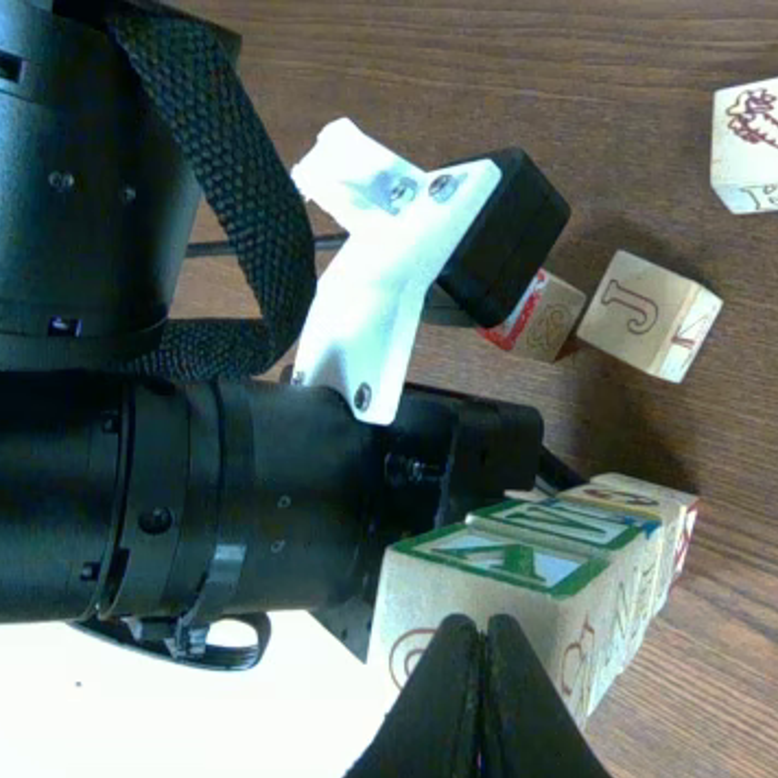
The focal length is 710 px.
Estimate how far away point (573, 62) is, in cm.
27.4
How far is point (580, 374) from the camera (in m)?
0.260
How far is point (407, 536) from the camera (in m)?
0.160
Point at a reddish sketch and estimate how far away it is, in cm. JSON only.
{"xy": [759, 130], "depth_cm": 20.3}
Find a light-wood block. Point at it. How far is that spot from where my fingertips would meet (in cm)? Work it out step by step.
Where the fingertips would meet: pixel (477, 652), depth ≈ 9.5 cm
Light-wood block: pixel (652, 313), depth ≈ 21.5 cm
Ahead = object depth - fingertip depth = 21.5 - 9.5 = 12.0 cm
Right of the fingertips ≈ 5.3 cm
Down from the fingertips ≈ -5.9 cm
Total distance = √(ahead² + right² + down²) = √(12.0² + 5.3² + (-5.9)²) = 14.4 cm
